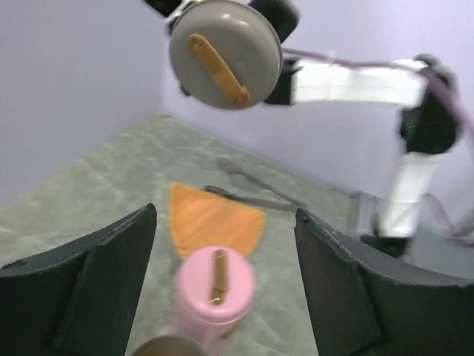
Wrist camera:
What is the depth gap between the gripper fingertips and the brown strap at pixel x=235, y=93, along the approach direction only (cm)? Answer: The axial distance from the jaws to the brown strap at pixel x=235, y=93 is 16.0 cm.
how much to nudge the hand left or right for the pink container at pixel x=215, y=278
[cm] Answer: To line the gripper up with the pink container at pixel x=215, y=278, it needs to move 2.3 cm left.
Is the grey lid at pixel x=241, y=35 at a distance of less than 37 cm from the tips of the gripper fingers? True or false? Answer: true
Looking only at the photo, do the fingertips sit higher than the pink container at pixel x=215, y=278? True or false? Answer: True.
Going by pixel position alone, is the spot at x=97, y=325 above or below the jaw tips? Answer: The spot at x=97, y=325 appears below the jaw tips in the frame.
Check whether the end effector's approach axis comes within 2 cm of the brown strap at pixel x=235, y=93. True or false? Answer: false
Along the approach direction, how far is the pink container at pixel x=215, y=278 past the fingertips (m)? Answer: Along the gripper's pointing direction, the pink container at pixel x=215, y=278 lies ahead of the fingertips by 0.062 m.
